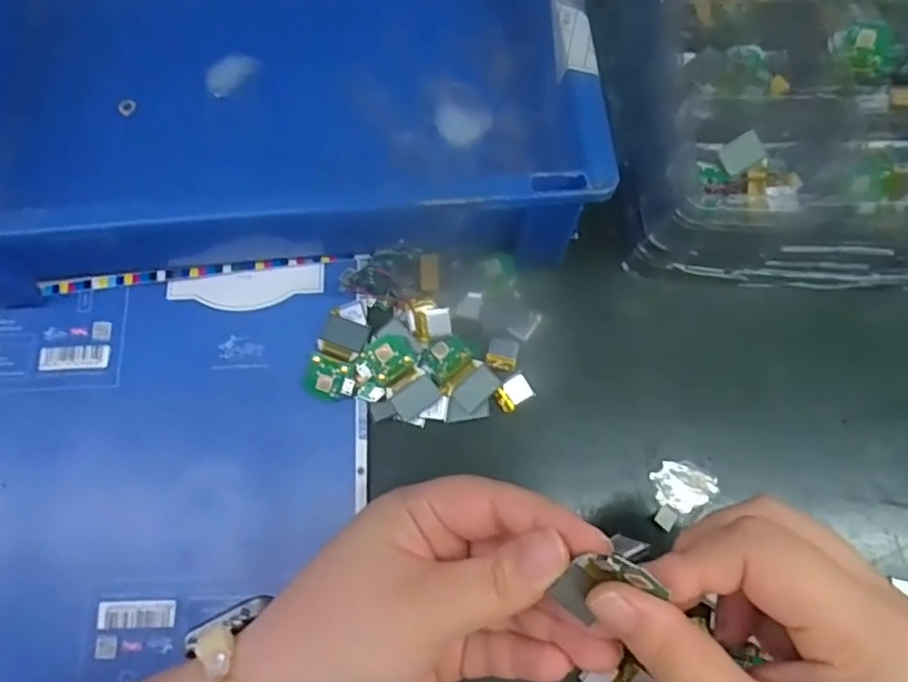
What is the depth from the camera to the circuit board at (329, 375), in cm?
30.1
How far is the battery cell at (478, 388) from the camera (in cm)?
30.3
